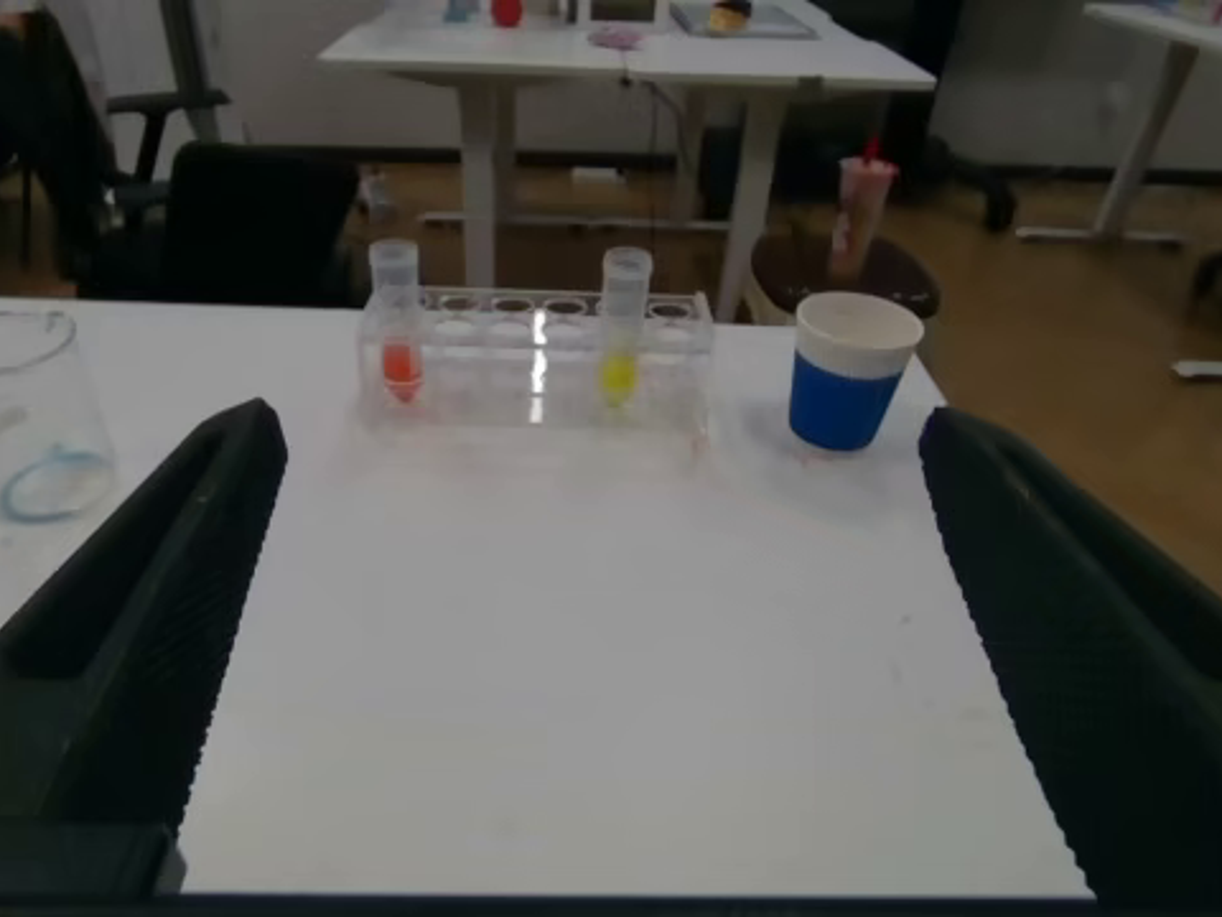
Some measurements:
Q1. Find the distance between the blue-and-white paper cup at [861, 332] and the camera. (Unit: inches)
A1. About 20.4 in

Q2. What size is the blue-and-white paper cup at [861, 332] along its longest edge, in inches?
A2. About 3.9 in

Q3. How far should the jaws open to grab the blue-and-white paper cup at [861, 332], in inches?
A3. About 2.5 in

